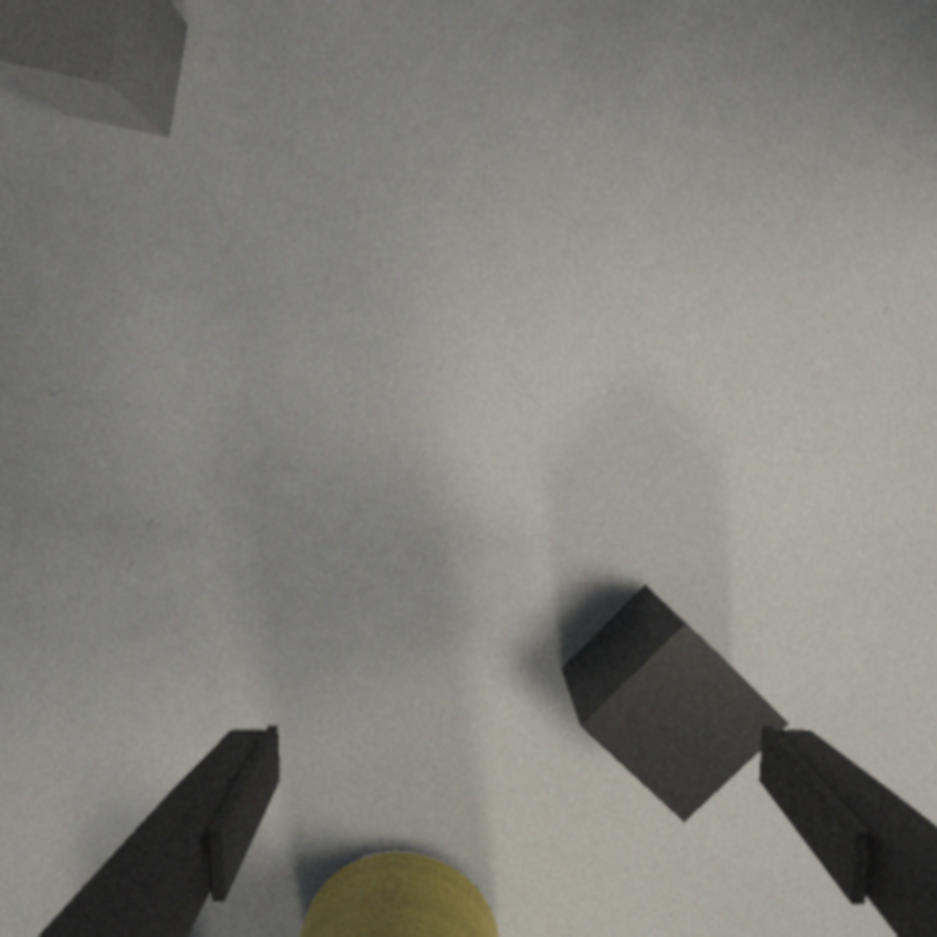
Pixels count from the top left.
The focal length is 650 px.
Prompt: Would the gripper have to move left or right to meet the surface at (399, 840)?
Response: Left.

Prompt: Tell the distance of the fingers tips to the block @ (666, 703). No need to be exact.
Response: Around 7 centimeters.

Prompt: Estimate how far the surface at (241, 123) sits to the left or right of the gripper tips. No need to be exact.
Response: 8 centimeters to the left.

Prompt: Is the surface at (553, 161) on the left or right of the gripper as seen in the photo?
Response: Right.

